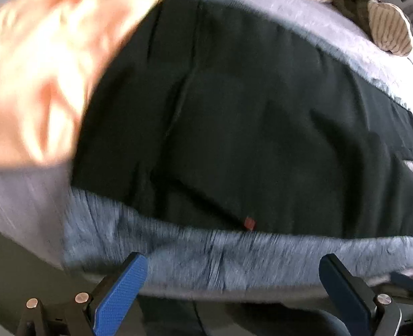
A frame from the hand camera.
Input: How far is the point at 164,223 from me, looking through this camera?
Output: 132 millimeters.
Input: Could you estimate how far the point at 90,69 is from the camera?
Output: 152 millimeters.
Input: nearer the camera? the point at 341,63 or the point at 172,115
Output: The point at 172,115.
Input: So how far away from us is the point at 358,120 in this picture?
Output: 228 millimeters.
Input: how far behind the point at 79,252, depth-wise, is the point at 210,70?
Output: 64 millimeters.
